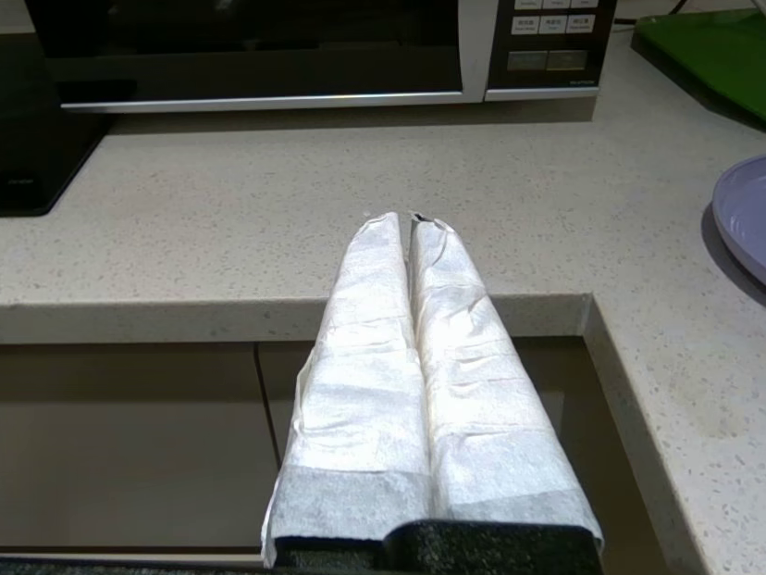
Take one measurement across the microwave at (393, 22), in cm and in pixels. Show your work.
True size ≈ 47.7 cm
Edge pixels: (32, 22), (611, 22)
Size in pixels = 611 - 32 = 579 px
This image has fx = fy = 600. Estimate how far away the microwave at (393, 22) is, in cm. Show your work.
Distance = focal length × true size / size in pixels = 600 × 47.7 / 579 = 49.4 cm
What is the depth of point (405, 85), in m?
0.528
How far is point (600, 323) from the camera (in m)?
0.355
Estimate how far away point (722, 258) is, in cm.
38.7
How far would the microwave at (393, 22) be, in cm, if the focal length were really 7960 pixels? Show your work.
Distance = focal length × true size / size in pixels = 7960 × 47.7 / 579 = 655.8 cm
